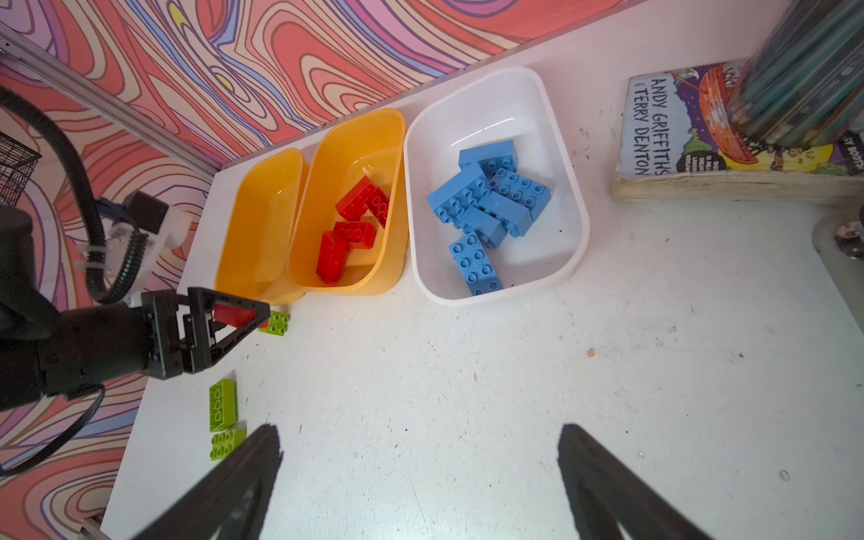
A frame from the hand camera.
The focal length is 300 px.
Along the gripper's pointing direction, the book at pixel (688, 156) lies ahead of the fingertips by 20.9 centimeters.
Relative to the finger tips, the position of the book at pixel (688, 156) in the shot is higher.
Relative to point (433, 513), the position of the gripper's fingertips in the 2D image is higher.
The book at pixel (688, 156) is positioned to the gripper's right.
